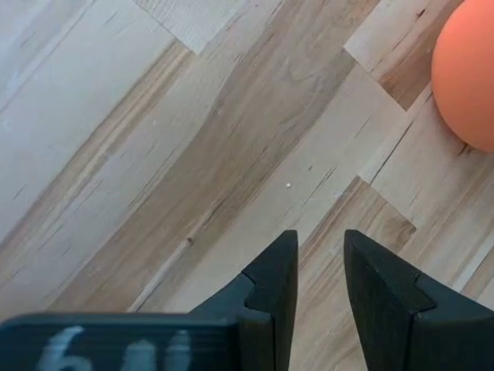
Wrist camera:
Query: Lateral shift needed to align the end effector with the orange cup?
Options: right by 7cm | left by 7cm
Result: right by 7cm
Query: For the tool to point directly at the orange cup, does it move up or down in the camera picture?
Options: down | up
Result: up
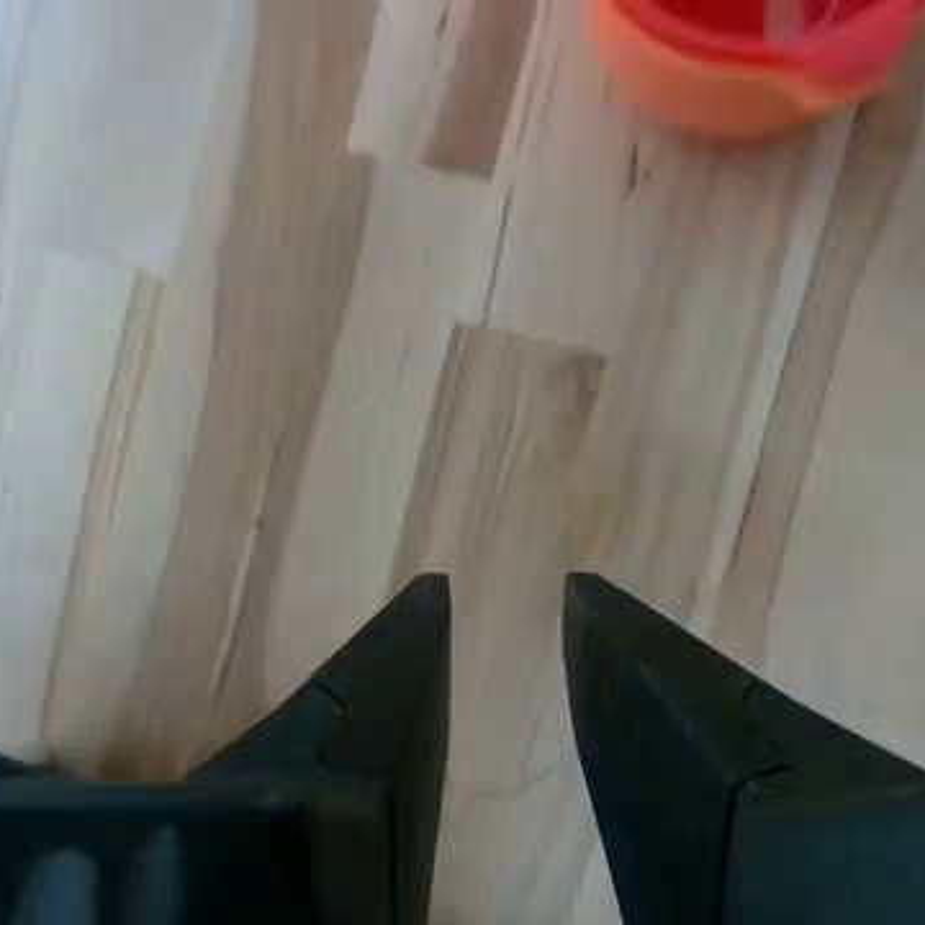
Query: Lateral shift needed to align the end effector with the orange-red cup?
Options: left by 5cm | right by 5cm
Result: right by 5cm
Query: For the tool to point directly at the orange-red cup, does it move up or down in the camera picture?
Options: up | down
Result: up
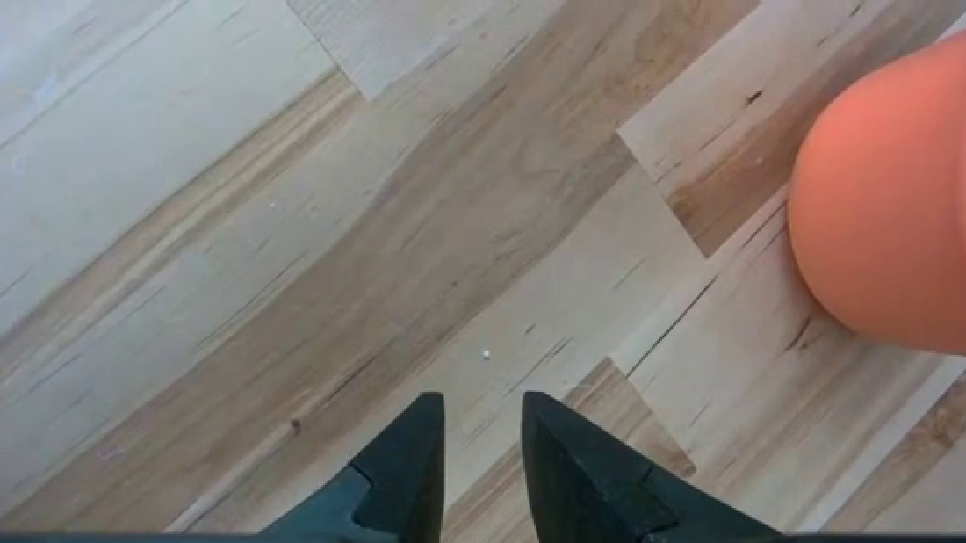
Query: Lateral shift needed to align the end effector with the orange cup?
Options: right by 9cm | left by 9cm
Result: right by 9cm
Query: For the tool to point directly at the orange cup, does it move up or down in the camera picture?
Options: down | up
Result: up
